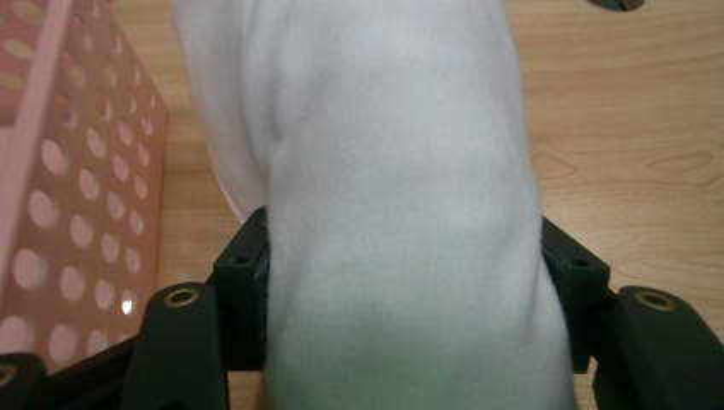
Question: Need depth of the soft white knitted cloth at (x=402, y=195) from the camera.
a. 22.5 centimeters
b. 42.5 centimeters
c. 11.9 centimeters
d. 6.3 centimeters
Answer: d

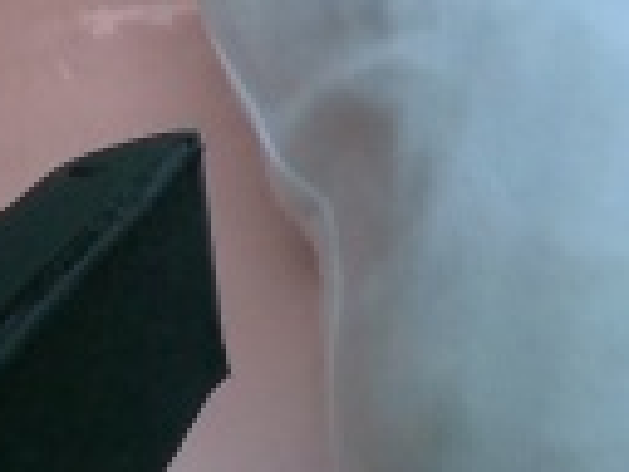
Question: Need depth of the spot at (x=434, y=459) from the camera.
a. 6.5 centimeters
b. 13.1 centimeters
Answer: b

